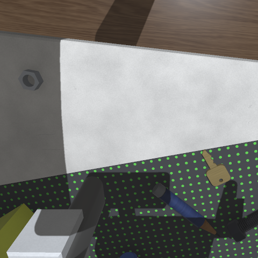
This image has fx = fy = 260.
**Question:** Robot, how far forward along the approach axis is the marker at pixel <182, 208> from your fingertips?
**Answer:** approx. 79 mm

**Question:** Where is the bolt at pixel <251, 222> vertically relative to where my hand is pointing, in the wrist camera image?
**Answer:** 91 mm down

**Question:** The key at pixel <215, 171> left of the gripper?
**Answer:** no

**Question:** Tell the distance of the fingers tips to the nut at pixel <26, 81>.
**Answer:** approx. 174 mm

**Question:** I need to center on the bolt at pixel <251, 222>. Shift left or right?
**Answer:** right

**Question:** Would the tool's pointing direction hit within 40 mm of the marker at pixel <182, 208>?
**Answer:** no

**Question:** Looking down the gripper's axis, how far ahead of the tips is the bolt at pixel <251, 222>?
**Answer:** approx. 76 mm

